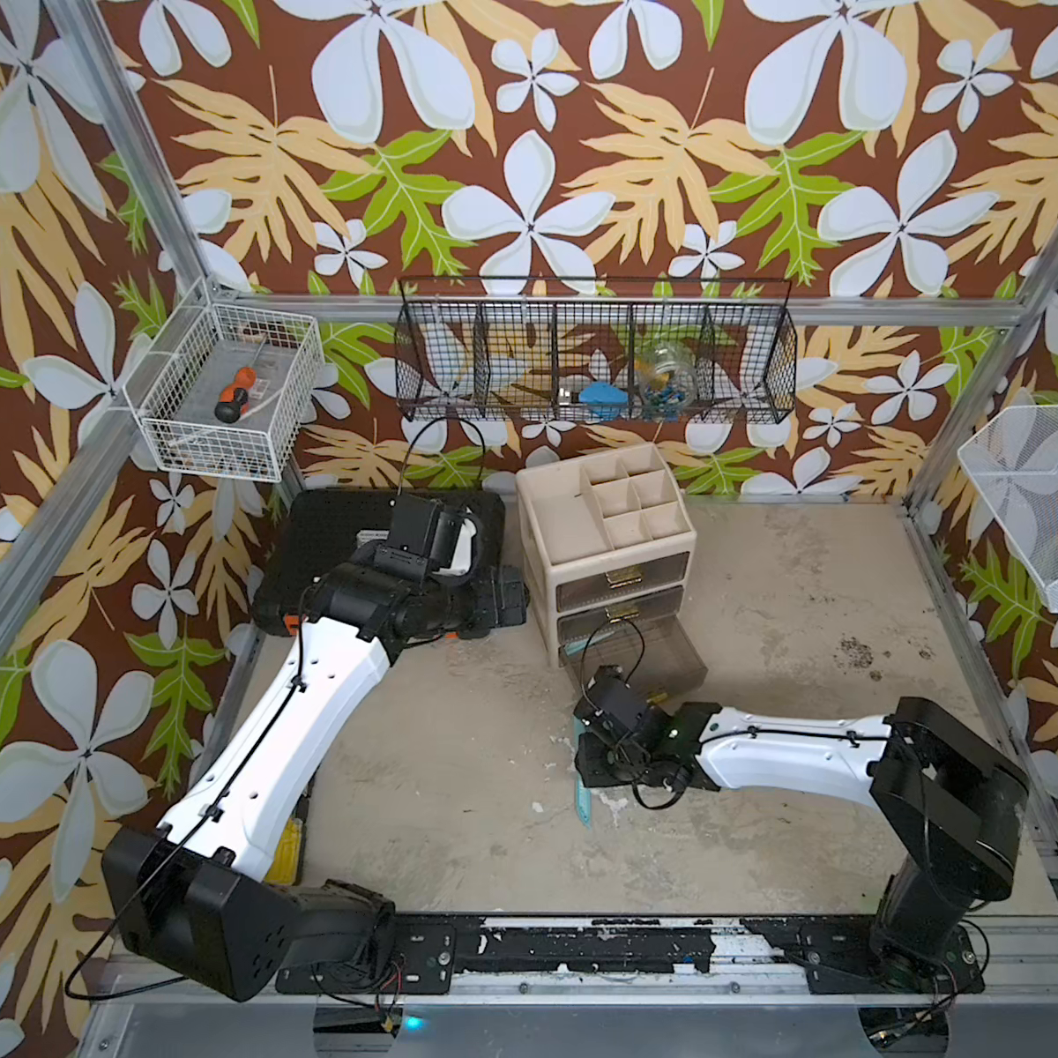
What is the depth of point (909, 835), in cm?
47.2
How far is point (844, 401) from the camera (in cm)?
110.2
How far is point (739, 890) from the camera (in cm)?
81.2
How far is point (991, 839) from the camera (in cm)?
46.0
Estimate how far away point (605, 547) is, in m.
0.84
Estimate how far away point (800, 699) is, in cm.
98.3
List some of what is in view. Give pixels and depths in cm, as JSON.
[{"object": "blue item in basket", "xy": [603, 398], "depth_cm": 96.9}]
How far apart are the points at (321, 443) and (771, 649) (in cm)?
86.1
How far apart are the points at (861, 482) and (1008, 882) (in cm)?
92.3
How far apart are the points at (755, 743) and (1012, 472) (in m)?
0.74
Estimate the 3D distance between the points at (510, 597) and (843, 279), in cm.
68.1
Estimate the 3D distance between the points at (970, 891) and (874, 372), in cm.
83.0
